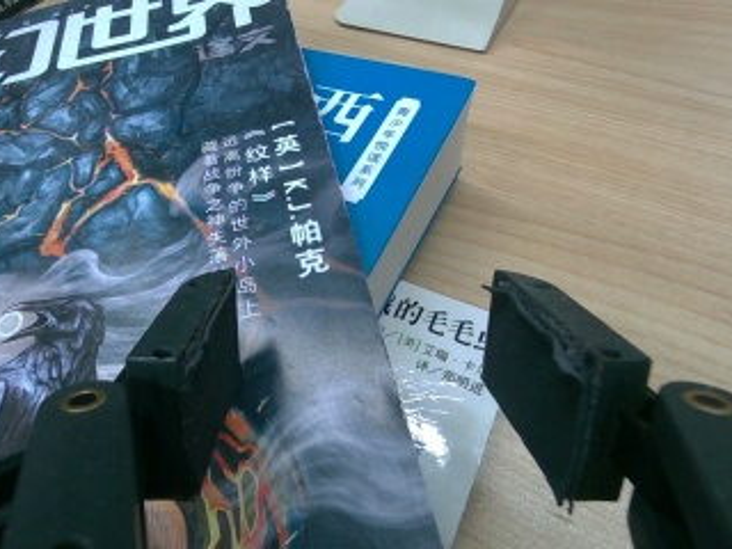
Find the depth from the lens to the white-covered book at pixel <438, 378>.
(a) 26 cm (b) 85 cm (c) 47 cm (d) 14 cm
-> (d)
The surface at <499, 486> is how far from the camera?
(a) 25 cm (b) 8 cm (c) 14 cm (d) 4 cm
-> (c)
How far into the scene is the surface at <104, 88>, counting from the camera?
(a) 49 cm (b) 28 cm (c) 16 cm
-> (c)
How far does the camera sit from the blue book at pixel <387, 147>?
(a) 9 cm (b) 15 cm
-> (b)
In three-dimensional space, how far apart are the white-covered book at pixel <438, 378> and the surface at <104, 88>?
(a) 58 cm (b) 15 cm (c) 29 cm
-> (b)
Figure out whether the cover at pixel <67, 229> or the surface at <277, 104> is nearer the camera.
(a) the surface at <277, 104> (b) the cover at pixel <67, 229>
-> (b)
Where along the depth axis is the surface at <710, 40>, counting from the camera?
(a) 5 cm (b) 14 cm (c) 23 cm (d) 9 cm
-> (c)
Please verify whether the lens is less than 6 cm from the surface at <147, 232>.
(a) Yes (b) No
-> (b)
